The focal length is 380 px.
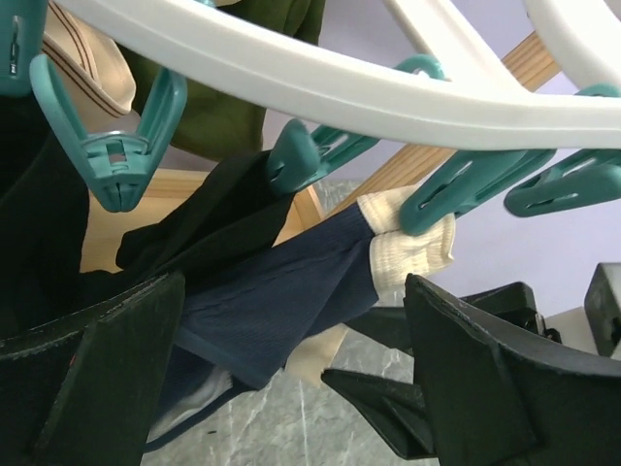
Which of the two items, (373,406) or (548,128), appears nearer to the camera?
(548,128)

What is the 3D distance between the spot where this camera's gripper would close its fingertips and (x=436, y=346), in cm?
5.9

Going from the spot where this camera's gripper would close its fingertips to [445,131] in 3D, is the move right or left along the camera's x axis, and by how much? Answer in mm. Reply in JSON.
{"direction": "right", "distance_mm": 42}

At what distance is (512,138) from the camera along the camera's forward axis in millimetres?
106

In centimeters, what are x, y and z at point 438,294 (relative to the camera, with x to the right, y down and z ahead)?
(4.0, 1.8, 11.7)

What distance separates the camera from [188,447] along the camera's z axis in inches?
16.23

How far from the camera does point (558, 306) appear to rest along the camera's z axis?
2.298 feet

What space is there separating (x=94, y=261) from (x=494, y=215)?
710 mm

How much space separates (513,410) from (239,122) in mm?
381

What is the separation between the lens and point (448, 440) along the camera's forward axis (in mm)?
101

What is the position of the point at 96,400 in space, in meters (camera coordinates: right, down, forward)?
(-0.050, 0.039, 0.089)

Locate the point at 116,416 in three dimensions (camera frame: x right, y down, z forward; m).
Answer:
(-0.050, 0.047, 0.098)

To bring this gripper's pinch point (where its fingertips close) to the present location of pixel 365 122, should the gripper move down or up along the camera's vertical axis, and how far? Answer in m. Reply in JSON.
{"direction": "up", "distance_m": 0.046}

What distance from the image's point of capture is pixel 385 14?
0.471 metres

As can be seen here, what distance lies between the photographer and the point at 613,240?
0.632 metres

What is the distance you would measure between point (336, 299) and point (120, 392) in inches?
3.80

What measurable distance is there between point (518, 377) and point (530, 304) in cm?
17.9

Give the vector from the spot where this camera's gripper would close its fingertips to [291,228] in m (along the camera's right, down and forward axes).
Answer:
(-0.025, -0.030, 0.515)

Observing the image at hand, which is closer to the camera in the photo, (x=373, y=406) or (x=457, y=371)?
(x=457, y=371)

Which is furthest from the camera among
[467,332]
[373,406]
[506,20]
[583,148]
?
[506,20]

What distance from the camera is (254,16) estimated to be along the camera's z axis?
0.345m

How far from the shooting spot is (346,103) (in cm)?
9.2

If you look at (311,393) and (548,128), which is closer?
(548,128)

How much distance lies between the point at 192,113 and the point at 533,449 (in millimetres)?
387

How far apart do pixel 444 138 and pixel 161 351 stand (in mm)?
110

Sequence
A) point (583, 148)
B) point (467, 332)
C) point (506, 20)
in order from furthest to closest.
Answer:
1. point (506, 20)
2. point (583, 148)
3. point (467, 332)

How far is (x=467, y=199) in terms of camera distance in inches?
5.42
